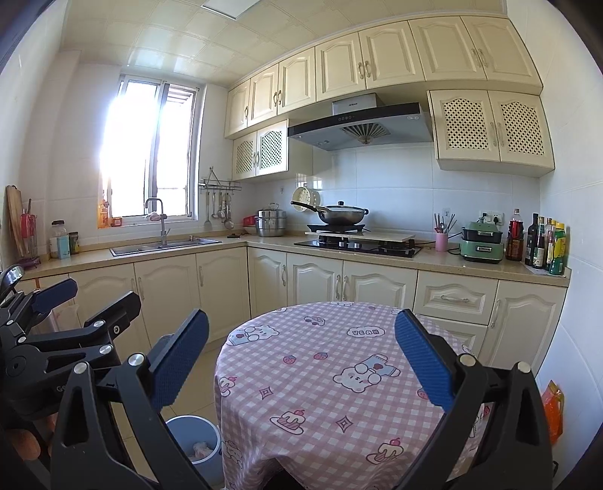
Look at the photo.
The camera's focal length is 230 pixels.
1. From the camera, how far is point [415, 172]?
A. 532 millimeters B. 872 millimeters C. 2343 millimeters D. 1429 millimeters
D
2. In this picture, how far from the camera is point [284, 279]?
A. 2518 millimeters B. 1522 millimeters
B
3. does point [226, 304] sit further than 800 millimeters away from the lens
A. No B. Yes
B
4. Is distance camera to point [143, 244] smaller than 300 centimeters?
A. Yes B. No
A
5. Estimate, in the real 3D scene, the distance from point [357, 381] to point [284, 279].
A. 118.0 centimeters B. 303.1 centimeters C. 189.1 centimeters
A
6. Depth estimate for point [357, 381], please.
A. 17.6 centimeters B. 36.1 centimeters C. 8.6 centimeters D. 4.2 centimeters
B
